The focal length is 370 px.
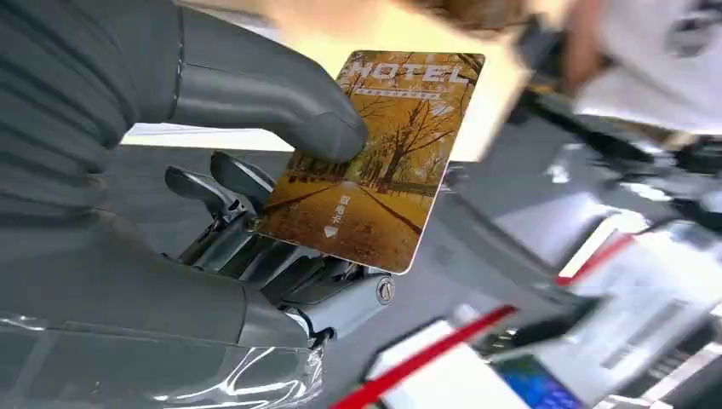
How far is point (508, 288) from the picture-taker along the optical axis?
1342 millimetres

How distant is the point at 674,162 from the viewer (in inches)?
60.32

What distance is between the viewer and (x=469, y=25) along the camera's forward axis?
24.3 centimetres

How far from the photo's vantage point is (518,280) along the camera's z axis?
1.34 meters
